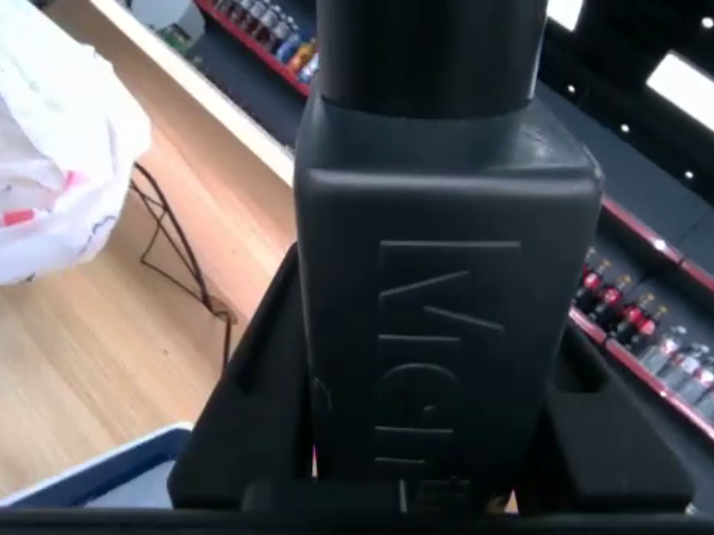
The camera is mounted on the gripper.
Q1. Depth of the surface at x=101, y=100 from the viewer? A rough figure will do.
A1. ~35 centimeters

Q2. I want to know how far the surface at x=679, y=253 is from the camera. A rough figure will do.
A2. ~171 centimeters

Q3. Estimate the camera's range to the surface at x=36, y=338. A rough figure will do.
A3. ~29 centimeters

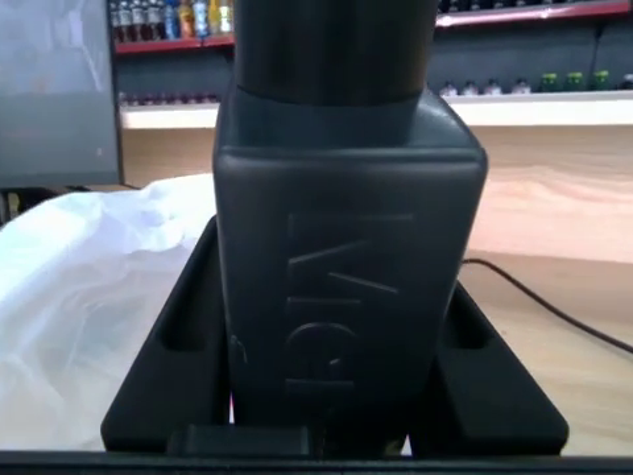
Q4. Depth of the surface at x=290, y=346 from the viewer? A rough figure will do.
A4. ~7 centimeters

Q5. I want to know how far the surface at x=256, y=345 is from the camera. A rough figure will do.
A5. ~7 centimeters

Q6. Estimate the camera's range to the surface at x=17, y=37. A rough figure will do.
A6. ~44 centimeters

